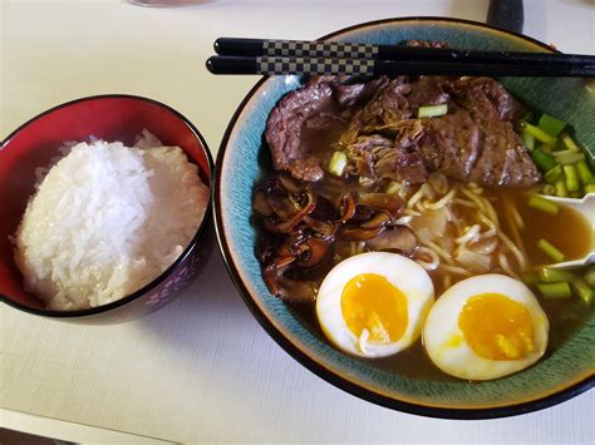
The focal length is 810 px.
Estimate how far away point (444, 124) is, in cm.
39.5
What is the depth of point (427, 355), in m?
0.342
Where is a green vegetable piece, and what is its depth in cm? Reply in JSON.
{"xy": [539, 133], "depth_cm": 39.6}
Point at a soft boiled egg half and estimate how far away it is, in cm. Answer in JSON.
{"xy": [486, 329], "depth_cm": 34.1}
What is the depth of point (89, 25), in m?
0.489
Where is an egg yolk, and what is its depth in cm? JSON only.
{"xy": [497, 327], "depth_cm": 34.1}
